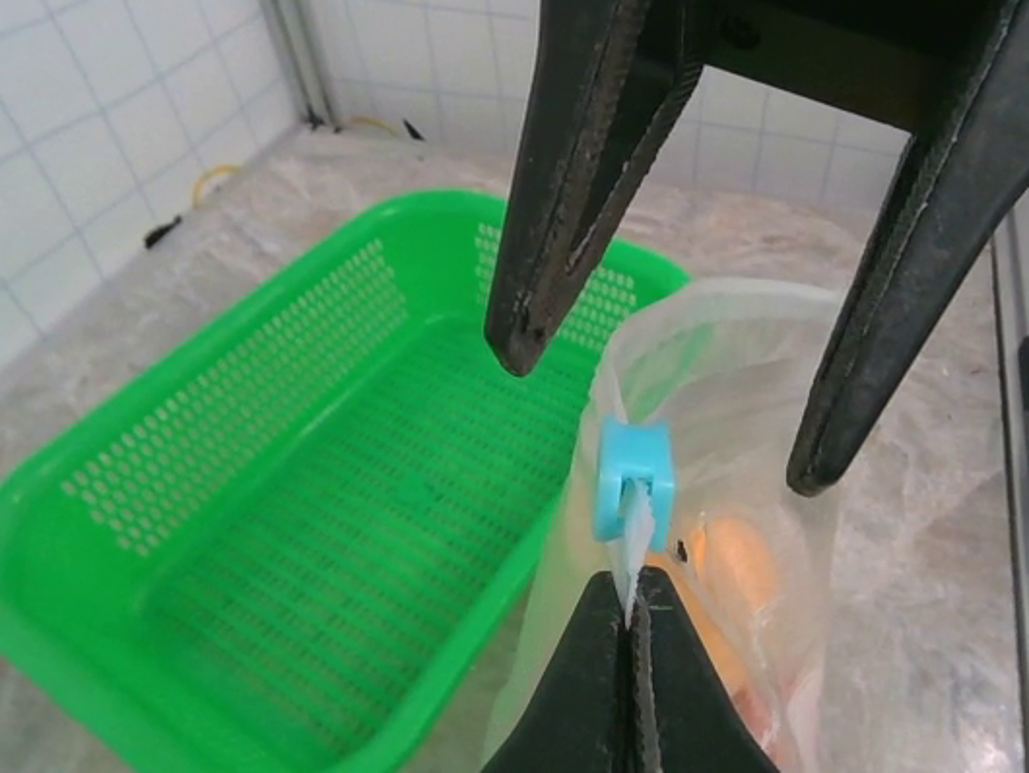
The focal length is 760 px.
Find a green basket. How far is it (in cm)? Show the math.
Position in the image: (265, 558)
Edges: (118, 751), (490, 198)
Span in the image = √((490 − 118)² + (751 − 198)²) = 666 px
Physical span ≈ 38.1 cm
Distance = focal length × physical span ÷ span in the image = 760 × 38.1 ÷ 666 = 43.5 cm
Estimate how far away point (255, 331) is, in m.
0.47
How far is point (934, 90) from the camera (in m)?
0.12
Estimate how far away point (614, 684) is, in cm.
6.7
